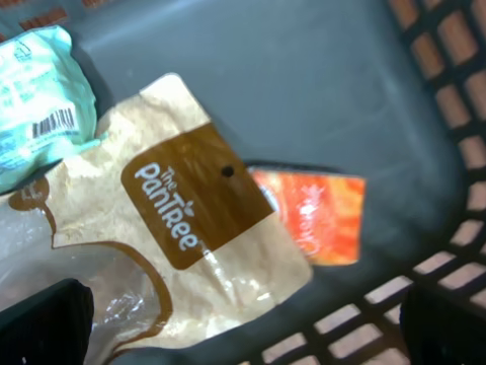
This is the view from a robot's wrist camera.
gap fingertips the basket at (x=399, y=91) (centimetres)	19.7
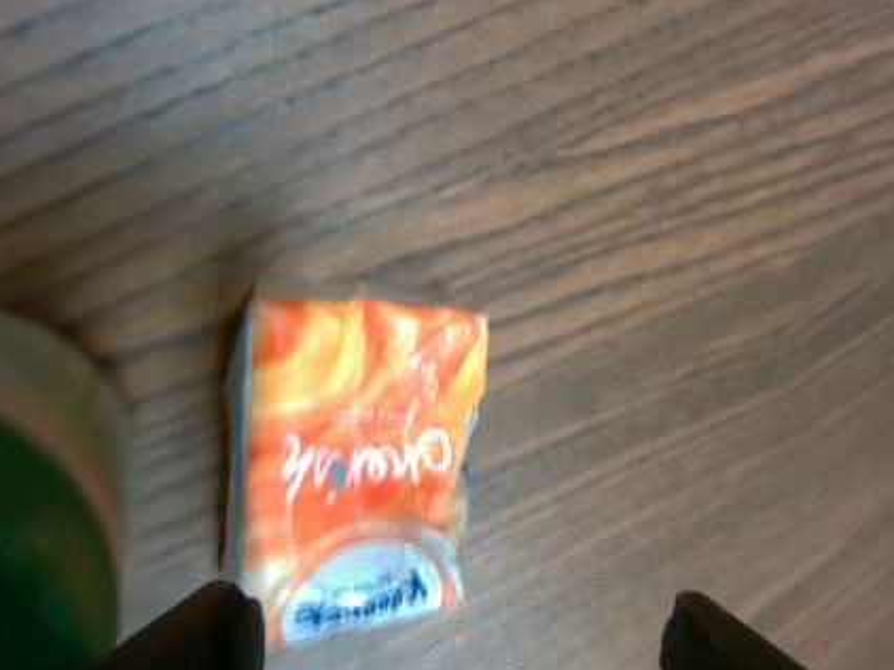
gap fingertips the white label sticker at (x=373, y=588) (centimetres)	5.4
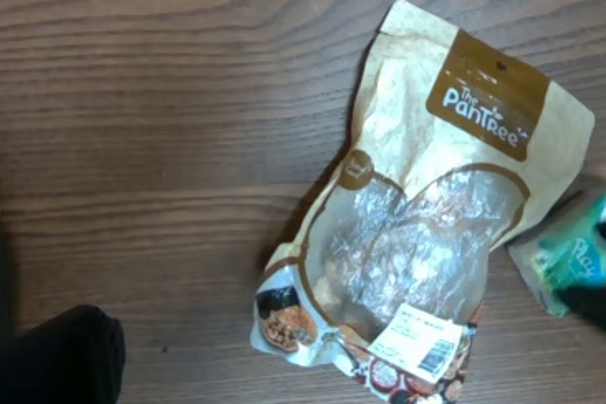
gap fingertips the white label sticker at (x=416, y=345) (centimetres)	23.2
